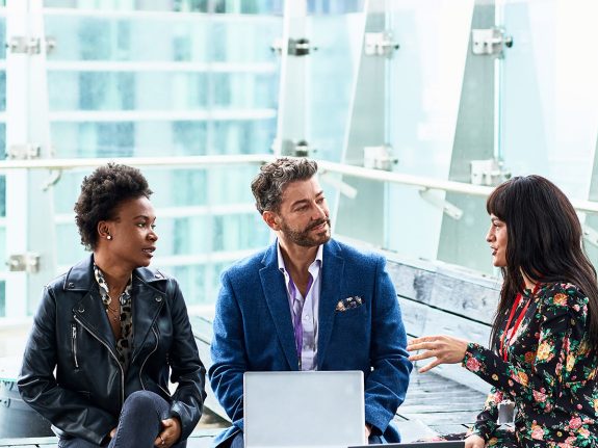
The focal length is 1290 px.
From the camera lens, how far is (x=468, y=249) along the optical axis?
530 cm

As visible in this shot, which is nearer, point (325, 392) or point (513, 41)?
point (325, 392)

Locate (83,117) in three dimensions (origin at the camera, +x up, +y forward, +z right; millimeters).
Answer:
(589, 7156, -1196)

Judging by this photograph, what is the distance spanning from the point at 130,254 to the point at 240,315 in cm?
33

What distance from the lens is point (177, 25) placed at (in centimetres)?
740

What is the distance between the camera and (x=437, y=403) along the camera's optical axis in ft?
14.6

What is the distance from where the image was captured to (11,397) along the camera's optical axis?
15.3 ft

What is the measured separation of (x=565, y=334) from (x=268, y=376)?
67 centimetres

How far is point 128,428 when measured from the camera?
304 cm

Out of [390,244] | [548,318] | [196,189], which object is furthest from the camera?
[196,189]

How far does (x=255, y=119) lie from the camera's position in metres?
7.62

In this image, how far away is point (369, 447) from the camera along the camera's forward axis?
8.85ft

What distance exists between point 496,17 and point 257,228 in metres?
2.81

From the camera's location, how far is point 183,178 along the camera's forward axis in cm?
741

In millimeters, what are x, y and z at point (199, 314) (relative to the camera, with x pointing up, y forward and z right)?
(-507, 7207, -559)

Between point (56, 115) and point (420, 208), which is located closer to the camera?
point (420, 208)

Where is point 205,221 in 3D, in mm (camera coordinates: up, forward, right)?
(12, 7531, -548)

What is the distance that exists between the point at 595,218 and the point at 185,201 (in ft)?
11.2

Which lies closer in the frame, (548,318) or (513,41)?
(548,318)

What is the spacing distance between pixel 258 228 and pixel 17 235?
1482 millimetres

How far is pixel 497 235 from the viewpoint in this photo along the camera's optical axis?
3.01m

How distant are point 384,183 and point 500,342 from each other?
3283mm

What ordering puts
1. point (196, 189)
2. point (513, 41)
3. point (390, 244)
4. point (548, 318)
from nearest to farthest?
point (548, 318) < point (513, 41) < point (390, 244) < point (196, 189)
